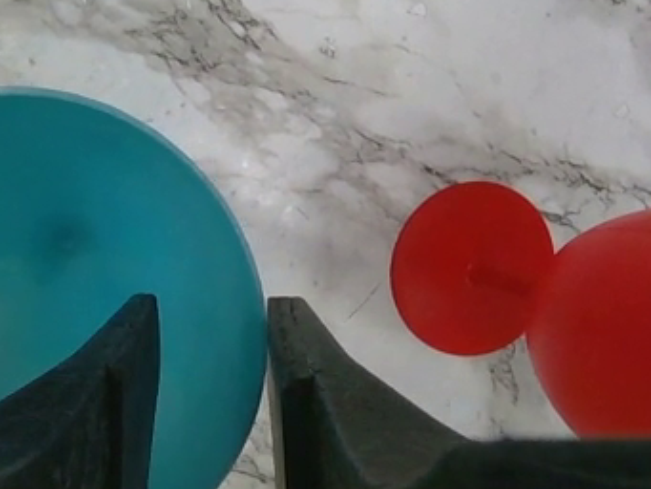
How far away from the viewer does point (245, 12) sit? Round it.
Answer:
Approx. 0.28 m.
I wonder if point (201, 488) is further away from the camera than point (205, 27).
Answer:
No.
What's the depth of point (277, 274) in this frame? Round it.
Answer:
Approx. 0.30 m.
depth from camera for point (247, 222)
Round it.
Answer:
Approx. 0.30 m.
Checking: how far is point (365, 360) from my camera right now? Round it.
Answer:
Approx. 0.32 m.
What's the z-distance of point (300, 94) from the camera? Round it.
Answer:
Approx. 0.29 m.
